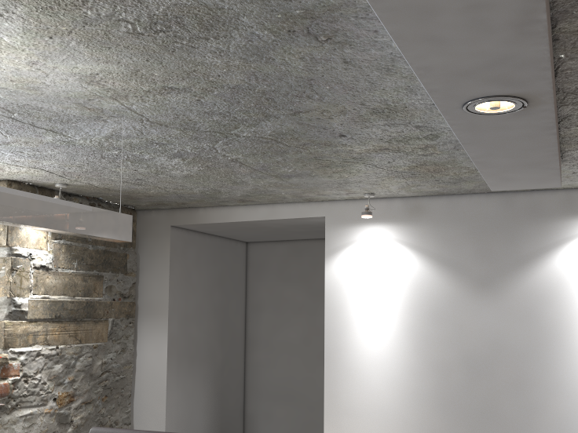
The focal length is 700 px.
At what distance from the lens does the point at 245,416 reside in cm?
657

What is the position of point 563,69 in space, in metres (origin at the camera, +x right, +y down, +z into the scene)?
(0.91, -0.49, 2.29)

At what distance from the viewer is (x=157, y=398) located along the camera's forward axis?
5404mm

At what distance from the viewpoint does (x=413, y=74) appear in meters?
2.37

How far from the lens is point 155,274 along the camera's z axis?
555 centimetres

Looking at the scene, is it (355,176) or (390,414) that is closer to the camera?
(355,176)

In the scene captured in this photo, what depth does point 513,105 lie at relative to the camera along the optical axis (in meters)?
2.24

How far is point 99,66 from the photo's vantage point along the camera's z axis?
7.80ft

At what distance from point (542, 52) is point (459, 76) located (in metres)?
0.26

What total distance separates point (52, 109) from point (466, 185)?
2.57 m

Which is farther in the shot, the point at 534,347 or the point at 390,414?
the point at 390,414

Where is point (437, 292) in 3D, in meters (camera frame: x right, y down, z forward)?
(1.01, 0.52, 4.68)

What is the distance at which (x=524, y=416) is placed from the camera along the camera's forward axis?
4.36m

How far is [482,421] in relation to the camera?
4454 millimetres

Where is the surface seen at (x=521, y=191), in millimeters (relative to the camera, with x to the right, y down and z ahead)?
(1547, -166, 4558)

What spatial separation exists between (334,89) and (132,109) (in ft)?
2.81

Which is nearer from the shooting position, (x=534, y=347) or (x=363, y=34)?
(x=363, y=34)

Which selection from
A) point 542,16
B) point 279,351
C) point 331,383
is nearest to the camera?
point 542,16

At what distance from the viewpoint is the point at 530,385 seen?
437cm

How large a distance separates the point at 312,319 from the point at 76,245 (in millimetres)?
2379

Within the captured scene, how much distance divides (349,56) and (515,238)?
273cm

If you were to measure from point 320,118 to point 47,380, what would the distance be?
281 cm

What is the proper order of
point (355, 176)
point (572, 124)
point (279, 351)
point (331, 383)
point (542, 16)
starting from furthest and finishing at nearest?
point (279, 351)
point (331, 383)
point (355, 176)
point (572, 124)
point (542, 16)
